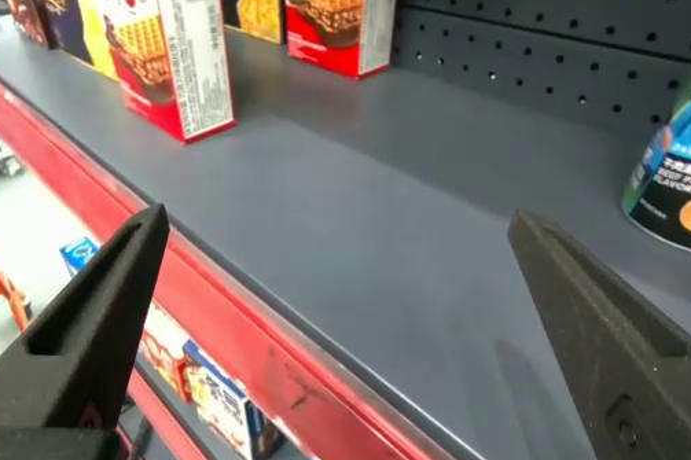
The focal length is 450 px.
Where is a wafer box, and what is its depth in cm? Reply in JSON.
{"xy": [341, 17], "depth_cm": 41.5}
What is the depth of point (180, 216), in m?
0.277
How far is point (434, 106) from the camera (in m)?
0.382
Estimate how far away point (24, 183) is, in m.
1.718
